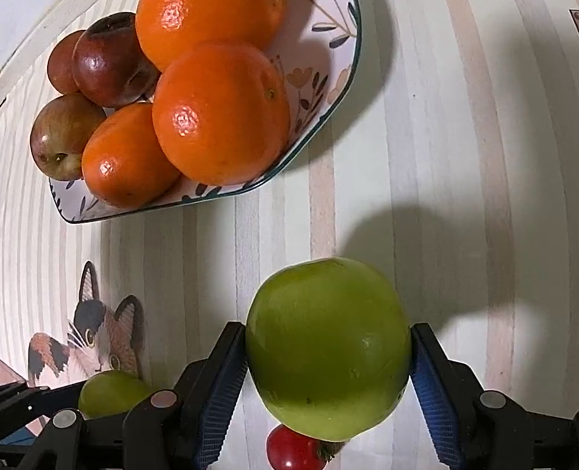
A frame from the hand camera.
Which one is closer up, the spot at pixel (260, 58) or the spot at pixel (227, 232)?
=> The spot at pixel (260, 58).
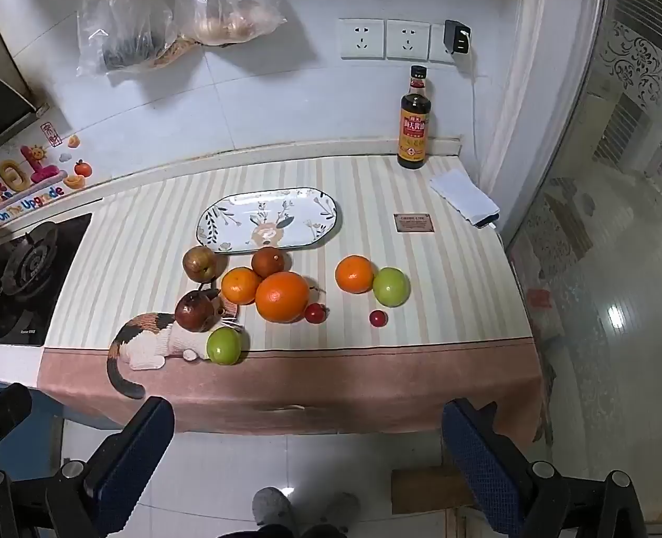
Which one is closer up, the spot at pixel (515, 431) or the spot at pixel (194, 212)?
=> The spot at pixel (515, 431).
